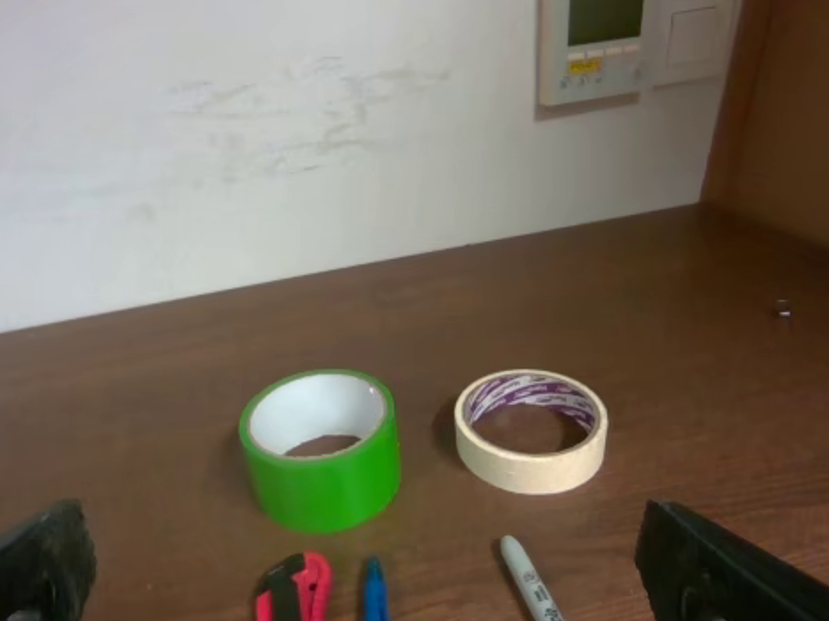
if the hand moves 20 cm straight ahead, does it still fall short of the green tape roll Answer: No.
How far is the fingertip position from the blue pen? Answer: ~19.6 cm.
How far do the fingertips need to slide left or right to match up with the green tape roll? Answer: Left: 2.6 cm.
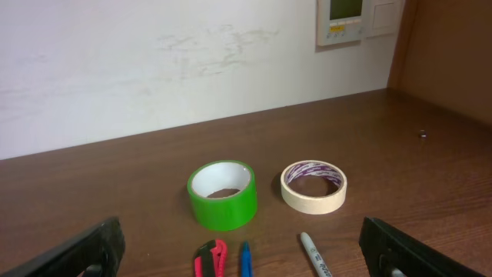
if the hand moves 5.1 cm straight ahead, does it still fall short of the blue pen Answer: Yes.
How far is the fingertip position from the green tape roll? Answer: ~22.0 cm.
How far do the fingertips need to slide left or right to match up with the blue pen? Answer: Right: 0.3 cm.
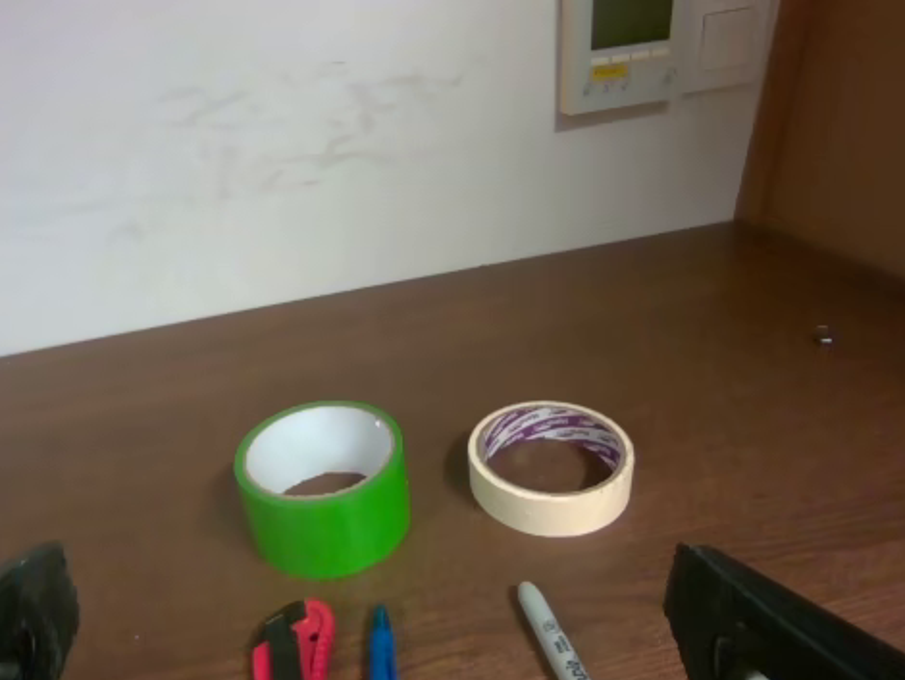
if the hand moves 20 cm straight ahead, does it still fall short of the blue pen Answer: No.
How far is the fingertip position from the green tape roll? Answer: ~21.8 cm.
How far do the fingertips need to slide left or right to match up with the blue pen? Answer: Right: 0.3 cm.
